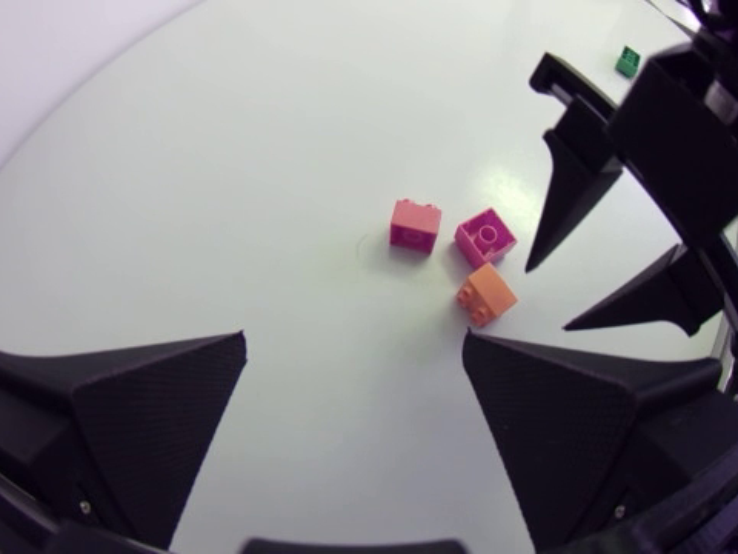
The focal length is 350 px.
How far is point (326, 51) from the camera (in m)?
0.36
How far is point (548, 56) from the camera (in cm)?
12.5
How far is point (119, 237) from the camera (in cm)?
27.7
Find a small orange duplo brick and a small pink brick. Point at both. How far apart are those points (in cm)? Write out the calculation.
Small orange duplo brick: pixel (485, 297), depth: about 19.9 cm
Small pink brick: pixel (417, 217), depth: about 22.5 cm
Gap in the image plane: about 6.3 cm
Depth gap = 22.5 - 19.9 = 2.6 cm
Straight-line distance = sqrt(gap in the image plane^2 + depth gap^2) = sqrt(6.3^2 + 2.6^2) = 6.8 cm
